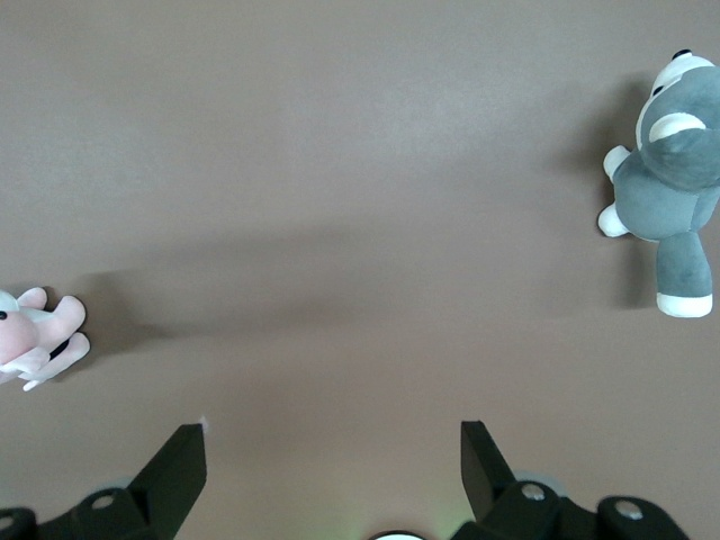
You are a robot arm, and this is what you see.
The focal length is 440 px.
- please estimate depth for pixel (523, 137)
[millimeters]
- 537 mm
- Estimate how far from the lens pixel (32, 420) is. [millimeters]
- 655 mm
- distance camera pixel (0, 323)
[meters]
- 0.486 m
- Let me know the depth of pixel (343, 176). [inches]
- 21.9 in
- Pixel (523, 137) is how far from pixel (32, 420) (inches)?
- 32.0 in
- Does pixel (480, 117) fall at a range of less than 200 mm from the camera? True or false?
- False
